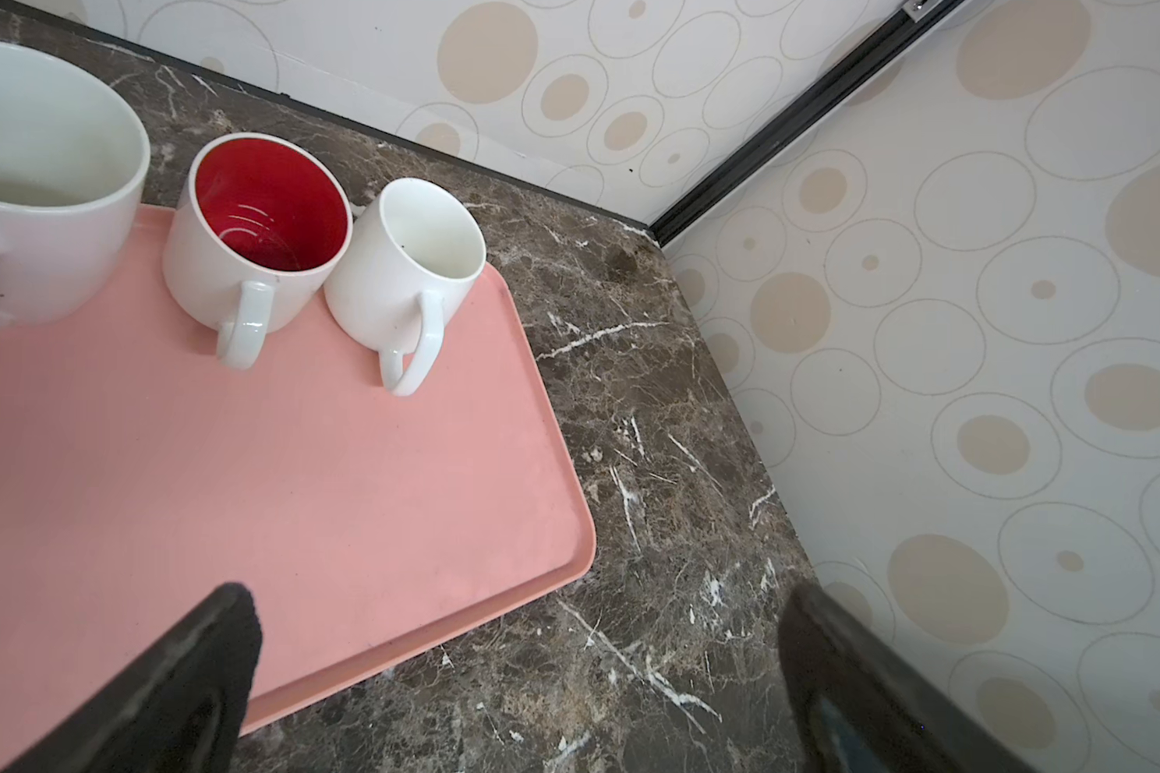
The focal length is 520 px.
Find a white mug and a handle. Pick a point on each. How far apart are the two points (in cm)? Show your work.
White mug: pixel (11, 148), depth ≈ 23.4 cm
Handle: pixel (239, 336), depth ≈ 26.4 cm
Gap in the image plane ≈ 11.8 cm
Depth gap = 26.4 - 23.4 = 3.0 cm
Total distance = √(gap in the image plane² + depth gap²) = √(11.8² + 3.0²) = 12.2 cm
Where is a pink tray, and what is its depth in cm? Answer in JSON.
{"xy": [73, 472], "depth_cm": 24.0}
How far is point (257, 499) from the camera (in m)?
0.282
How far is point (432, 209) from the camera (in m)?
0.371
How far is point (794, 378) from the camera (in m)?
0.711
